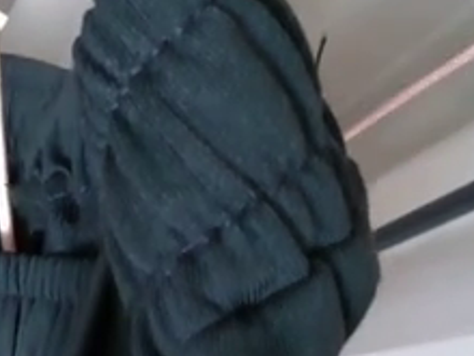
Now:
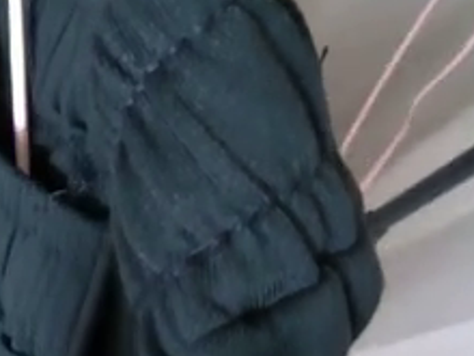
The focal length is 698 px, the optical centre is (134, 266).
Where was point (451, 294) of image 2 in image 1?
[407, 319]
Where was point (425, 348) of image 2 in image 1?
out of view
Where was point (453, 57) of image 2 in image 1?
[427, 92]
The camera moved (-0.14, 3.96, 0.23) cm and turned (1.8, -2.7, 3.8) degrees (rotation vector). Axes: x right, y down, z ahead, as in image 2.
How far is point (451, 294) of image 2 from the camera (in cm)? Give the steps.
In image 1: (407, 319)
Lens distortion: small
With the camera's turn undone = (407, 319) rotated by (-1.8, 2.7, -3.8) degrees = (450, 323)
Shift in y = 323 - 294 = 29 px
Pixels from centre = 323 - 266 = 57 px
Depth = (focal length * move down - pixels from centre * move ahead) / shift = (698 * 3.96 - 57 * 0.23) / 29 = (2764.08 - 13.11) / 29 = 2750.97 / 29 = 94.9 cm
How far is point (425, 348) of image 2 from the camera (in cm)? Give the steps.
In image 1: out of view, so can't triangulate
Estimated depth ≈ 104.3 cm
